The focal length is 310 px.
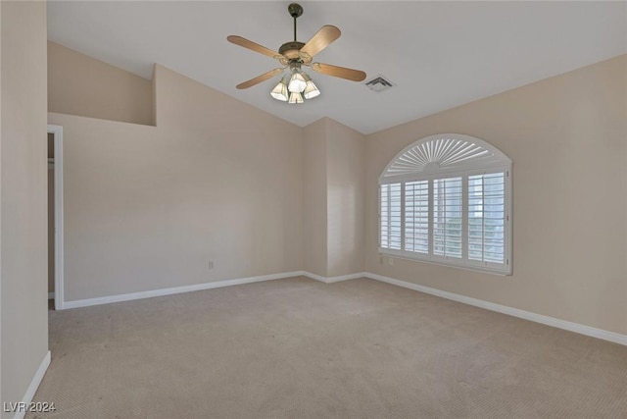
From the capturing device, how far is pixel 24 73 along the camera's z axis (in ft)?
6.78

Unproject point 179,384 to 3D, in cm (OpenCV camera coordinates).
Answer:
(-98, 127, 229)

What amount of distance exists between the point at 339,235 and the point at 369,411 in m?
3.63

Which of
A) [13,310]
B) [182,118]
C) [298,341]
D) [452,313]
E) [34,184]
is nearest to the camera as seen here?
[13,310]

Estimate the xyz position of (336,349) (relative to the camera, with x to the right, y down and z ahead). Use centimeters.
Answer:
(21, 127, 284)

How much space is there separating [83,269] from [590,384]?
5390 millimetres

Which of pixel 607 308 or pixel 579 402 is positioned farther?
pixel 607 308

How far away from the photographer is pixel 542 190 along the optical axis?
11.4ft

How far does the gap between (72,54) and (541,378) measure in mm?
6593

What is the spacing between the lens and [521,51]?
121 inches

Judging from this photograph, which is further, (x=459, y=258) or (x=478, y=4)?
(x=459, y=258)

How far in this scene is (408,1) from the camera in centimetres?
274

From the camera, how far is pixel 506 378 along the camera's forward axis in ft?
7.70

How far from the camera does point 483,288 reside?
3998 millimetres

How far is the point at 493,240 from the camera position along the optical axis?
384cm

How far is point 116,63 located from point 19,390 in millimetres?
4514

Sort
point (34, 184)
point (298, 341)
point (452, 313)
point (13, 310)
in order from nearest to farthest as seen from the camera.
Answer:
point (13, 310)
point (34, 184)
point (298, 341)
point (452, 313)

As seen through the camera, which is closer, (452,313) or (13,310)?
(13,310)

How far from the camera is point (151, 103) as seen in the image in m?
5.07

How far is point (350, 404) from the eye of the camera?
2045mm

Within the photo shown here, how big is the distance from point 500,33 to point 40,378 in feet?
15.5

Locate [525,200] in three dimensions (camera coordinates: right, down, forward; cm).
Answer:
(243, -10, 360)

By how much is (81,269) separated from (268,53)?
3.69m
